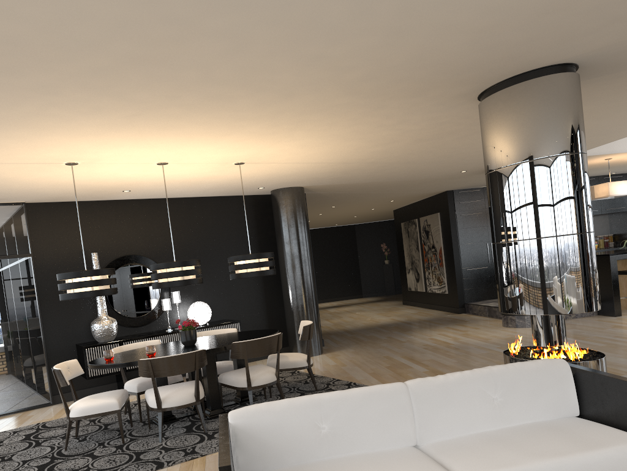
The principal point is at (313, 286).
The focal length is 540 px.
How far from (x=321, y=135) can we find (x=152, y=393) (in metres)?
3.01

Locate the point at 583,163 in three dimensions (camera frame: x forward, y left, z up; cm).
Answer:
(402, -201, 92)

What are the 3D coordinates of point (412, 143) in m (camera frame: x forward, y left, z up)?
(6.24, -1.14, 1.66)

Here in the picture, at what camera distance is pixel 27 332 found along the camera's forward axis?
7.18m

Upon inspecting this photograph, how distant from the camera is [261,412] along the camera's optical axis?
2767 millimetres

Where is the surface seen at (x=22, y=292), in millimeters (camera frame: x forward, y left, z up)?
(7156, 3847, -72)

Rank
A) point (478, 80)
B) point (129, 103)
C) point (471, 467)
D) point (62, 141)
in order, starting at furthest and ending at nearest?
point (62, 141), point (478, 80), point (129, 103), point (471, 467)

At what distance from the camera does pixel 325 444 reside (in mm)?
2780

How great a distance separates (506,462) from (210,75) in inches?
109

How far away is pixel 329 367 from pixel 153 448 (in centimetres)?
333

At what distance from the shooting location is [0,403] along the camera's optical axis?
6.99m

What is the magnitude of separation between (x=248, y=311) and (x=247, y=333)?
8.63ft

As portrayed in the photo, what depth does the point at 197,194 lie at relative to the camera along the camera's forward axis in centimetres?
820

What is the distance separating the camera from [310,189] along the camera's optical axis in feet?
29.9

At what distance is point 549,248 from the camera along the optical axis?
4.09 metres

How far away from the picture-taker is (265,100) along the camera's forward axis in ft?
13.2

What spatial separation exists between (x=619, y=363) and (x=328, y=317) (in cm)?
892

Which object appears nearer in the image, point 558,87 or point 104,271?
point 558,87

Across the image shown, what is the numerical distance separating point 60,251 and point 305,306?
3.66m

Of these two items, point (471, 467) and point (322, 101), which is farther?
point (322, 101)

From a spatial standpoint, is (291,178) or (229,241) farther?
(229,241)

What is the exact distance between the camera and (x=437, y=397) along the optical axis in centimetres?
289

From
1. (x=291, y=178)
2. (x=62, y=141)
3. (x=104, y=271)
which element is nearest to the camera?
(x=62, y=141)
